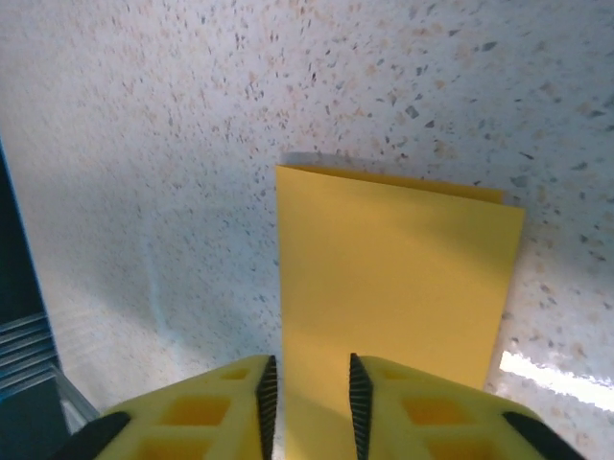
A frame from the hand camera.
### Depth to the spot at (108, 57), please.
25.5 centimeters from the camera.

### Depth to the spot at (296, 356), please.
19.5 centimeters from the camera.

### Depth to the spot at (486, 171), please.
11.4 centimeters from the camera.

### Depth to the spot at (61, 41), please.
30.2 centimeters from the camera.

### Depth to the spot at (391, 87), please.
12.7 centimeters from the camera.

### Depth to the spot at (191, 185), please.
22.4 centimeters from the camera.

